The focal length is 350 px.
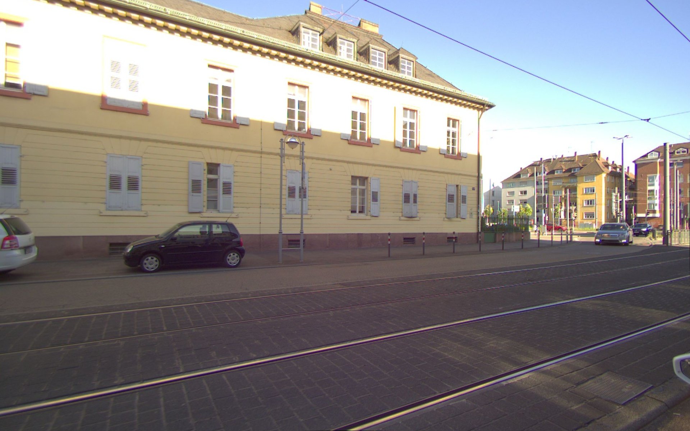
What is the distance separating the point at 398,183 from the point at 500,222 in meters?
9.79

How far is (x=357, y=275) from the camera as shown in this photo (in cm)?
983

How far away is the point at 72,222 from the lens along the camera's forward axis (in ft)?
41.4

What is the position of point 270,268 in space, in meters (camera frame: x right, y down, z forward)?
(-2.46, 1.54, 11.27)

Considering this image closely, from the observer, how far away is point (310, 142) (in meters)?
17.4

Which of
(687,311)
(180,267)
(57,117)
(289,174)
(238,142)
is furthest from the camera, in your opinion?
(289,174)

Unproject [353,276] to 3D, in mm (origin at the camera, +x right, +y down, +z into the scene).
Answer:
(159, 1543, 9716)

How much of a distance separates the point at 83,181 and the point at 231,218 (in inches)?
211

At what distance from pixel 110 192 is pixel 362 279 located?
10.5m

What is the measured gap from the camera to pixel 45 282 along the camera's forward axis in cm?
861

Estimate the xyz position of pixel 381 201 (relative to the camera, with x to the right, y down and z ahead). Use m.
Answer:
(1.88, -0.89, 19.56)

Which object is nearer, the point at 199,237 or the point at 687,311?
the point at 687,311

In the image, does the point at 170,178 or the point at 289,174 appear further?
the point at 289,174

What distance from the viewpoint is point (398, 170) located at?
20.2 meters

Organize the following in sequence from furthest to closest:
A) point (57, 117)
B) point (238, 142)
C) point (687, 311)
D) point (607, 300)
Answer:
1. point (238, 142)
2. point (57, 117)
3. point (607, 300)
4. point (687, 311)

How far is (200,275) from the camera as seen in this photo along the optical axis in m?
9.75

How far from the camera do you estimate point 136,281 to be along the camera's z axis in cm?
878

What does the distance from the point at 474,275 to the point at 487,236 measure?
16.4 meters

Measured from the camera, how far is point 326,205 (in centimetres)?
1782

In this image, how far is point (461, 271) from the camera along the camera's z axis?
992 cm

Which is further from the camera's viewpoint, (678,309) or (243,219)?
(243,219)

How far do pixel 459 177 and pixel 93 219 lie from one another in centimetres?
1941

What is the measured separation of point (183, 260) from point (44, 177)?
6166 millimetres
